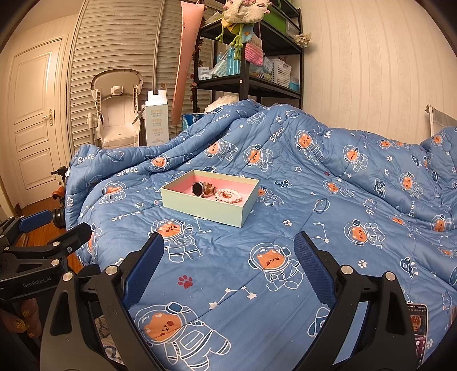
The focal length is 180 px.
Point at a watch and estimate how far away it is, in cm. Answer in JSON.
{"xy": [200, 188], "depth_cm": 44.3}
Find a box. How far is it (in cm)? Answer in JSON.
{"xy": [156, 110], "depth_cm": 73.2}
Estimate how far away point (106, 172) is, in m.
0.450
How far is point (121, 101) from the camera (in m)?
1.210
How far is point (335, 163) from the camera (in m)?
0.528
